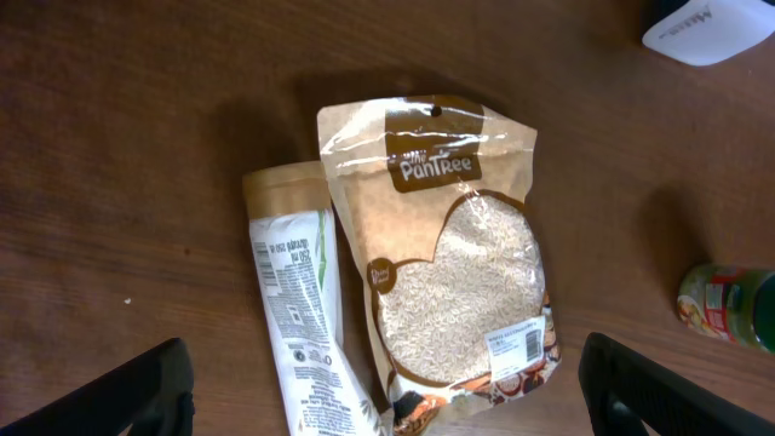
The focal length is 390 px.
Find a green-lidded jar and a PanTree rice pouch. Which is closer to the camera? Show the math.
Green-lidded jar: pixel (728, 292), depth ≈ 32.3 cm
PanTree rice pouch: pixel (426, 156), depth ≈ 27.3 cm
Depths: 27.3 < 32.3
Closer to the camera: PanTree rice pouch
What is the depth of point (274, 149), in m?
0.255
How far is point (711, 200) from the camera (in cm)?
38.0
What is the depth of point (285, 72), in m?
0.258
